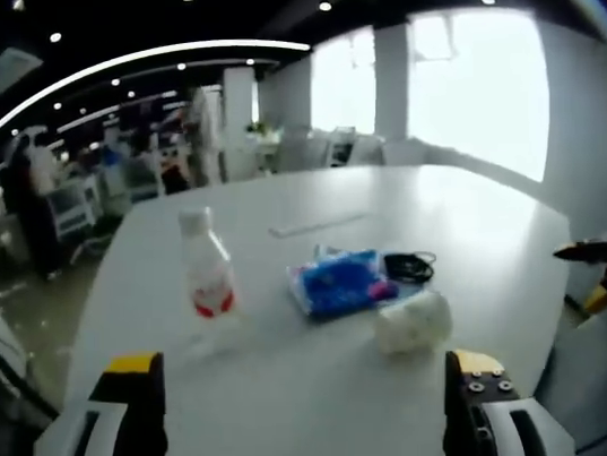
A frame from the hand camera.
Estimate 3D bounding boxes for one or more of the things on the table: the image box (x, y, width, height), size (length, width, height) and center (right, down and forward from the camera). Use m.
- white paper roll: [375, 291, 77, 63], [0.089, 0.054, 0.063], [0.133, 0.123, 0.248] m

